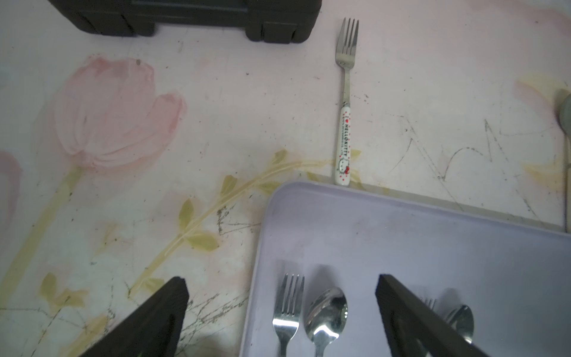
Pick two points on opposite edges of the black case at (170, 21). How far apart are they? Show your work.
Actual size ≈ 22.3 cm
Edges: (71, 21), (315, 21)
Apparent size = 315 − 71 = 244 px
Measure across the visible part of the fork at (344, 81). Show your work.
Actual size ≈ 18.7 cm
Edges: (339, 184), (348, 21)
Apparent size = √((348 − 339)² + (184 − 21)²) = 163 px
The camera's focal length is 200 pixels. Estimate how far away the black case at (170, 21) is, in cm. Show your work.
Depth = focal length × actual size / apparent size = 200 × 22.3 / 244 = 18.3 cm
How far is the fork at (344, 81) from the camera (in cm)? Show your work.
Depth = focal length × actual size / apparent size = 200 × 18.7 / 163 = 22.9 cm
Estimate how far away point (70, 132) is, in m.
0.184
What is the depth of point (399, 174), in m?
0.222
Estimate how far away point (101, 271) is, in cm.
17.0
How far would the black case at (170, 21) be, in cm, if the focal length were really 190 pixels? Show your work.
Depth = focal length × actual size / apparent size = 190 × 22.3 / 244 = 17.4 cm
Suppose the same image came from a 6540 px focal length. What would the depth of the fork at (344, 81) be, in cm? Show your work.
Depth = focal length × actual size / apparent size = 6540 × 18.7 / 163 = 750.3 cm
